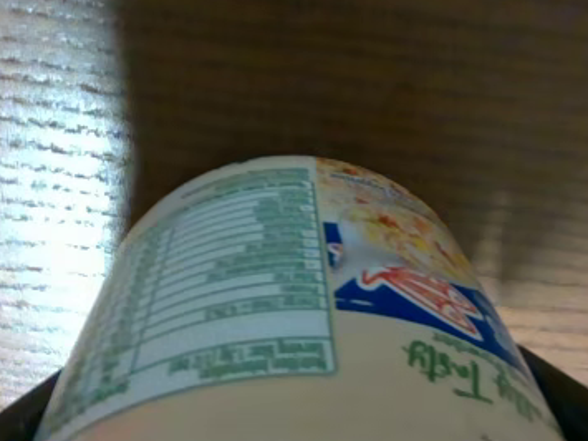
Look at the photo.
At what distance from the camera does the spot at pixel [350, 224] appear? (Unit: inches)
The camera is 2.8 in from the spot at pixel [350, 224].

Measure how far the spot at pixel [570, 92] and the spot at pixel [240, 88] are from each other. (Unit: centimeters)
Around 5.3 cm.

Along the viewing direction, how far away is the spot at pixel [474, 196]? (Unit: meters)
0.096 m.

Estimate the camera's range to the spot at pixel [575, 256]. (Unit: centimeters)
That's 10.4 cm.

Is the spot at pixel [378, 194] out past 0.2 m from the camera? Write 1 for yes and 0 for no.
0

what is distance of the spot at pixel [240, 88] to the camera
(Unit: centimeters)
8.4 cm, roughly.

